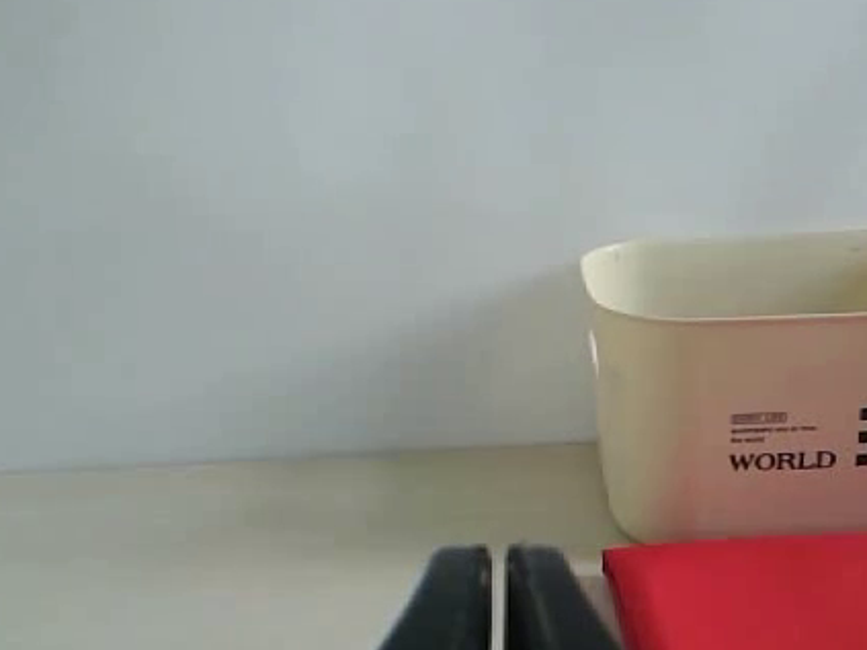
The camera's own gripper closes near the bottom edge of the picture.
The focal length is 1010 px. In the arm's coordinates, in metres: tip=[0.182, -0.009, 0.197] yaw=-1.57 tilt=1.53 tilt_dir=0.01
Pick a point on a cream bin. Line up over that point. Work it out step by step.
Cream bin: pixel (816, 386)
Going straight down, the gripper lands: below the picture
Error right in the picture ≈ 0.156 m
Error up in the picture ≈ 0.384 m
Picture right, in the arm's axes = (cos(yaw), sin(yaw)) = (cos(-1.57), sin(-1.57)) = (0.001, -1.000)
Picture up, in the arm's axes = (-sin(yaw), cos(yaw)) = (1.000, 0.001)
Move = error right × picture right + error up × picture up = 0.156 × (0.001, -1.000) + 0.384 × (1.000, 0.001) = (0.384, -0.156) m
Goal = tip + move = (0.182, -0.009) + (0.384, -0.156) = (0.566, -0.165) m
Length of the move = √(0.384² + (-0.156)²) = 0.414 m
Lined up to begin with (within 0.02 m)? 0.414 ≥ 0.02, so no
